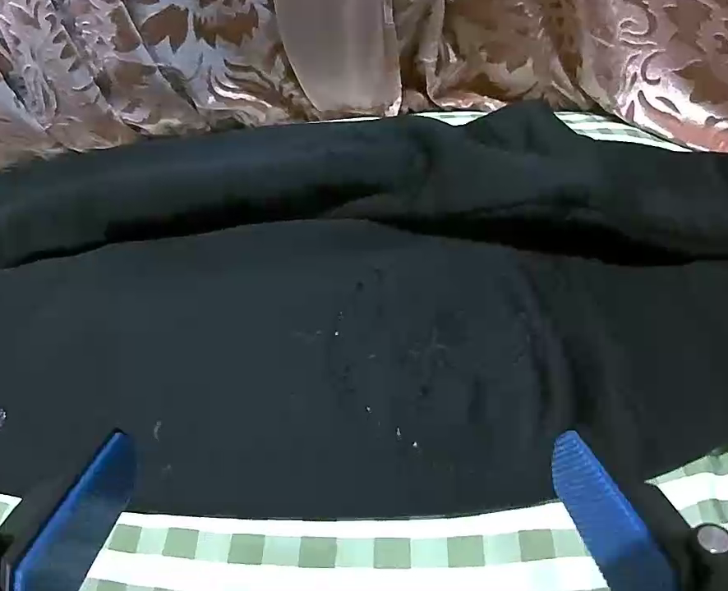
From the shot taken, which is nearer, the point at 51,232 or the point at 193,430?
the point at 193,430

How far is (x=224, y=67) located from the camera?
17.55 inches

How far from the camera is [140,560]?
17.8 cm

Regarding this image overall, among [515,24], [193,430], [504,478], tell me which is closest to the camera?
[504,478]

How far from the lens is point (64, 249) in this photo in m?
0.328

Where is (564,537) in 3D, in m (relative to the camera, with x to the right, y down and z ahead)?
(0.083, 0.098, 0.178)

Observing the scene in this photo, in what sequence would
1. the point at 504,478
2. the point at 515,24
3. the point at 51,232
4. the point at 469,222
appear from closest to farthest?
the point at 504,478 < the point at 469,222 < the point at 51,232 < the point at 515,24

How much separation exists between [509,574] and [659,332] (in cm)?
15.7

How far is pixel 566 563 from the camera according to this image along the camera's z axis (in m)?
0.169

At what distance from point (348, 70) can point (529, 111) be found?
175mm

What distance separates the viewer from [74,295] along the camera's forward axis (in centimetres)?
29.2

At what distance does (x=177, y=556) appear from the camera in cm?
18.0

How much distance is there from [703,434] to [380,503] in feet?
0.527

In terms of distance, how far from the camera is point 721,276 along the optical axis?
0.268 m

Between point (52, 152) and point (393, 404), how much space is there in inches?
20.57

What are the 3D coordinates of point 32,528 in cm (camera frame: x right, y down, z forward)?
(-5.7, 4.1, 6.7)

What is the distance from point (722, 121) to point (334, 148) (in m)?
0.389

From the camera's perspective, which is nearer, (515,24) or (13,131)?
(515,24)

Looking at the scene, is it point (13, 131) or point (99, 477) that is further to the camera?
point (13, 131)

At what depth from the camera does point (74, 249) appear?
329 mm

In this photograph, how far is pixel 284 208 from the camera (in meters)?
0.315

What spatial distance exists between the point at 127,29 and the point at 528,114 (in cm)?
35.7

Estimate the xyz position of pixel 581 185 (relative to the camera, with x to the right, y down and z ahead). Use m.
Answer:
(0.127, -0.064, 0.272)
